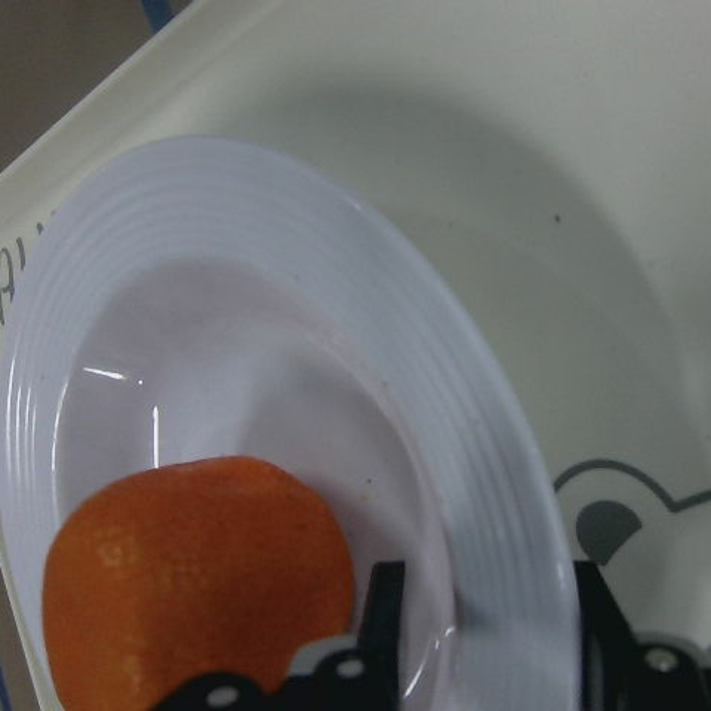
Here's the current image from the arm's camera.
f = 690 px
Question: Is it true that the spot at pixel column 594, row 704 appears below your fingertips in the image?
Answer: yes

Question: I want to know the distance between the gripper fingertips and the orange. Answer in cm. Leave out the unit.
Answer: 6.5

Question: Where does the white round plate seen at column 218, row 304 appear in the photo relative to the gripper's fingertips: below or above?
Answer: above

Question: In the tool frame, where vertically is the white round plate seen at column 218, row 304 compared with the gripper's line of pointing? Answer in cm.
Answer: up by 6.8

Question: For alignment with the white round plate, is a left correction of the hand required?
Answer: yes

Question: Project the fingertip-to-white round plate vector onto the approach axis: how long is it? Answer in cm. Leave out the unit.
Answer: 3.7

